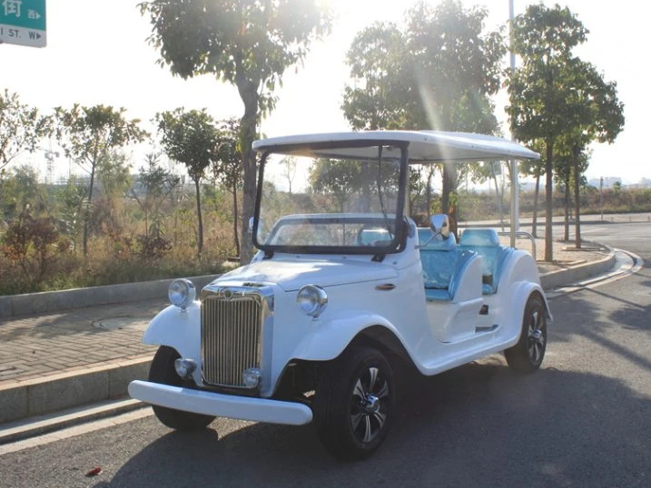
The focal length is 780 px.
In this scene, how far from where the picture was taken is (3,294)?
10.0 m

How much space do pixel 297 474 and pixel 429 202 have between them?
38.6ft

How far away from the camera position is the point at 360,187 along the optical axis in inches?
248

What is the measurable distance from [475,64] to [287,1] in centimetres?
549

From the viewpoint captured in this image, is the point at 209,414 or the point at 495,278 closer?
the point at 209,414

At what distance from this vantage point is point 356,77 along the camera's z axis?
16.8m

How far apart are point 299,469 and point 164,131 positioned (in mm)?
11389

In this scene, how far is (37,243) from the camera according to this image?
35.5 feet

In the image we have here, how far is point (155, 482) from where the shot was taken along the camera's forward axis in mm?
4542

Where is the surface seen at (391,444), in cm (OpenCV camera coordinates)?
(44, 134, 526)

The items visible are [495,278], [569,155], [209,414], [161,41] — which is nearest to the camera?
[209,414]

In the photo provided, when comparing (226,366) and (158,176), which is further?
(158,176)

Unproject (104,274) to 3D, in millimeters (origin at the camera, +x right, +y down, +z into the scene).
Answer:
(-3282, 451, 11478)

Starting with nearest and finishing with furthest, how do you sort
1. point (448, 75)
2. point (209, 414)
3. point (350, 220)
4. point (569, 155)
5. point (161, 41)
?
point (209, 414) < point (350, 220) < point (161, 41) < point (448, 75) < point (569, 155)

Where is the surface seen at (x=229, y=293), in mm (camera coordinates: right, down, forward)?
(-614, 315, 4944)

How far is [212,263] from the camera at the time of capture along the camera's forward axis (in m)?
13.3

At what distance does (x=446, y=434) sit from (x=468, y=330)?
137cm

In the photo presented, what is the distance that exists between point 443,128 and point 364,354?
10.3m

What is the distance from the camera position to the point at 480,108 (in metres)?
15.2

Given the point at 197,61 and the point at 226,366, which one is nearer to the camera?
the point at 226,366

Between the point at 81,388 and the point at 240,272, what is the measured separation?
1787 mm

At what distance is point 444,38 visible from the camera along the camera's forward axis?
1471 centimetres

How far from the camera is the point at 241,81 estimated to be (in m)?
11.3
